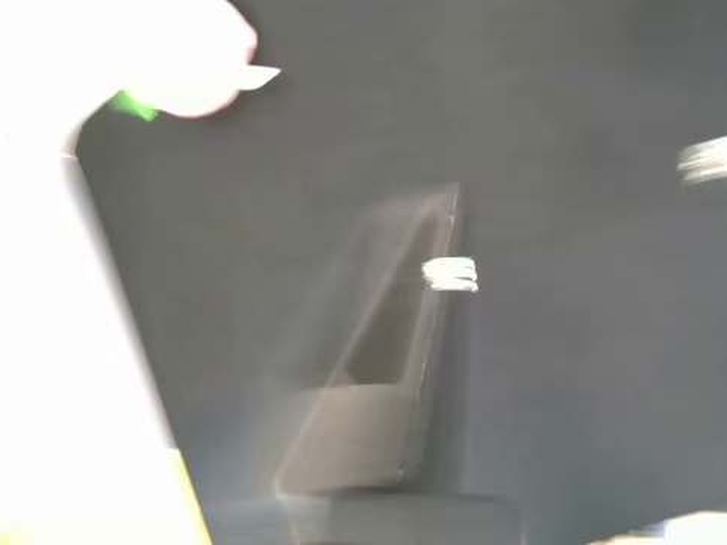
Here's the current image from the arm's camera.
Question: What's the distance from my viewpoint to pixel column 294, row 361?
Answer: 38.1 centimetres

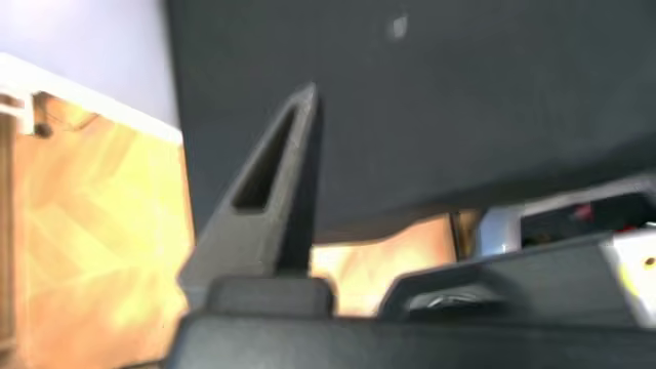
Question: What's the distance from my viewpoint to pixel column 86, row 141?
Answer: 51.2 centimetres

